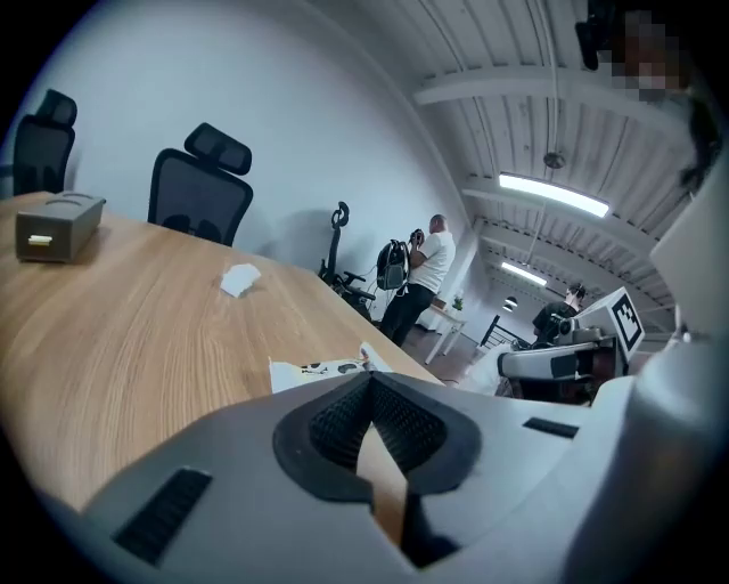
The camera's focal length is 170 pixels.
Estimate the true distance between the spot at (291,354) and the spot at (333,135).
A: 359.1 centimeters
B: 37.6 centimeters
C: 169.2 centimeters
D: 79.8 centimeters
C: 169.2 centimeters
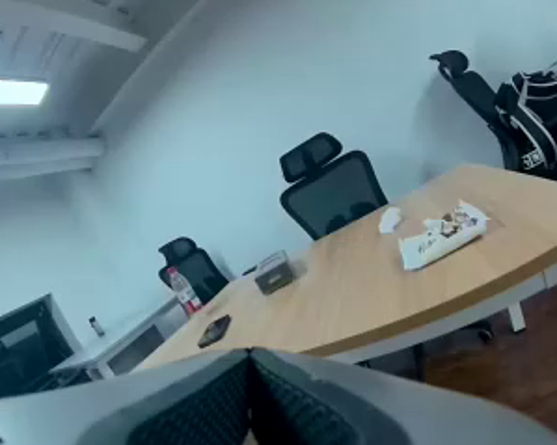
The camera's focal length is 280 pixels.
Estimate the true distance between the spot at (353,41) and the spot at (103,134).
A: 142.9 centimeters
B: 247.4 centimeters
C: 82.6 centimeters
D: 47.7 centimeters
B: 247.4 centimeters
